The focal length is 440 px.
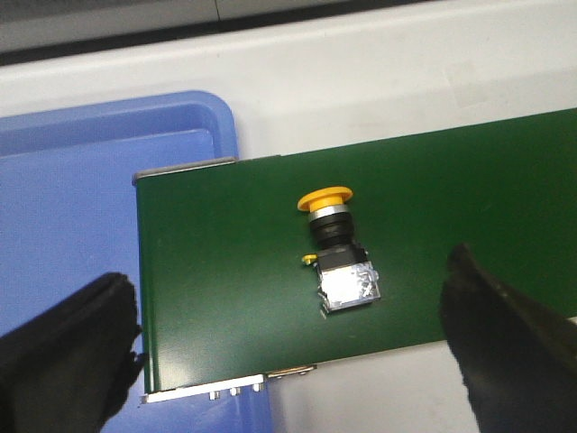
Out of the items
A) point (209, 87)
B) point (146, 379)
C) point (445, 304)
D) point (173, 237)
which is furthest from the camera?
point (209, 87)

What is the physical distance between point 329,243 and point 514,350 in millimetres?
213

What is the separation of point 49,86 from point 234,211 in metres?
0.250

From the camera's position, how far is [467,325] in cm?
10.0

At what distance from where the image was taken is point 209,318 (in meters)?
0.289

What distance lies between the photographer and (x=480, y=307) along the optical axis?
0.094m

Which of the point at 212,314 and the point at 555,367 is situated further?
the point at 212,314

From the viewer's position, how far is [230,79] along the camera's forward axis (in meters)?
0.430

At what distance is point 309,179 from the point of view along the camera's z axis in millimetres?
322

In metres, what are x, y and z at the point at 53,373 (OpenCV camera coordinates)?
(-0.040, 0.029, 0.075)

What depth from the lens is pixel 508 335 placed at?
0.084 m

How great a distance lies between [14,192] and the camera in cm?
39.6

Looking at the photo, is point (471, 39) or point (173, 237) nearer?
point (173, 237)

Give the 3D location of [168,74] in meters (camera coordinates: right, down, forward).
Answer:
(-0.117, -0.120, 0.432)

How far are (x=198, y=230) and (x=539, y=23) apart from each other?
0.397m

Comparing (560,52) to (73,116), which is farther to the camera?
(560,52)

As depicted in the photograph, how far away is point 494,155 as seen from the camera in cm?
32.4

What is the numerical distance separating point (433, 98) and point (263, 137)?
165mm

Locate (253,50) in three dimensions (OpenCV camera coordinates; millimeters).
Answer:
(-35, -146, 441)

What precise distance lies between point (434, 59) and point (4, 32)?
40.4 cm

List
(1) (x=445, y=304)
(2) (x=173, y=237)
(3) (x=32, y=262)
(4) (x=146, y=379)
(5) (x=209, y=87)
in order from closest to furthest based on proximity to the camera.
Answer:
(1) (x=445, y=304)
(4) (x=146, y=379)
(2) (x=173, y=237)
(3) (x=32, y=262)
(5) (x=209, y=87)

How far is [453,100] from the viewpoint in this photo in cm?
42.1

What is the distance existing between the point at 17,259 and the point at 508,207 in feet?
1.274
